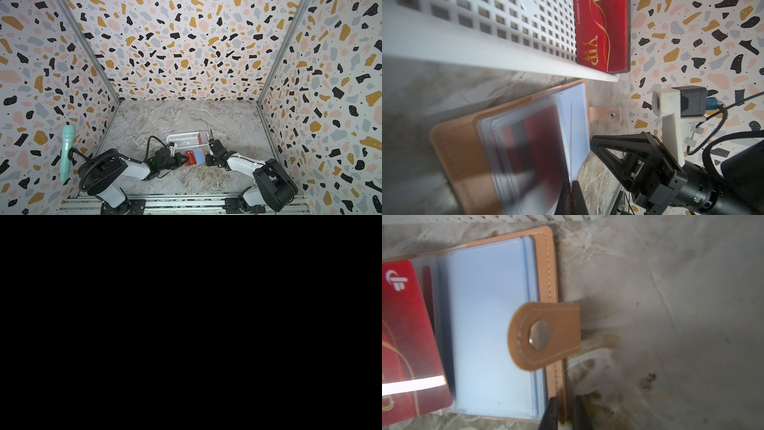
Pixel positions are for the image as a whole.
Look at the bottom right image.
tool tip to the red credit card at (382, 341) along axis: 0.02 m.
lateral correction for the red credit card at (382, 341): Left.
